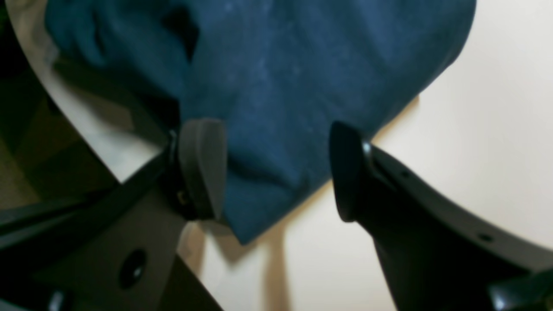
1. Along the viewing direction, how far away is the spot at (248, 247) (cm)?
Somewhere near 16.5 centimeters.
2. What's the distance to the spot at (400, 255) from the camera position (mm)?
Maybe 70 millimeters.
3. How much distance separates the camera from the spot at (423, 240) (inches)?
Roughly 2.4 inches from the viewpoint.
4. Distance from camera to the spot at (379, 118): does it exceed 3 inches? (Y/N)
Y
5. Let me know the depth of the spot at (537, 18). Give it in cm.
It's roughly 23.1 centimeters from the lens.
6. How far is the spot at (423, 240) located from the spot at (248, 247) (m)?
It's about 0.127 meters.
